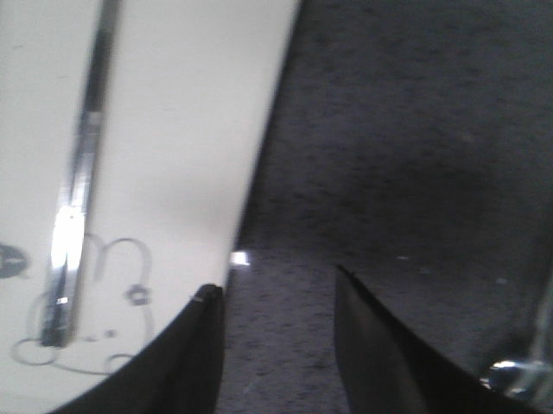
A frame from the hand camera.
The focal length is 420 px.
distance from the spot at pixel x=17, y=62 to the spot at pixel x=353, y=54 (cm): 15.6
distance from the spot at pixel x=203, y=145 to the spot at pixel x=56, y=195 (cm): 7.5
distance from the spot at pixel x=274, y=97 to the spot at pixel x=13, y=292 (cm): 16.0
the spot at pixel x=17, y=62 depth (from camera) (cm): 19.8
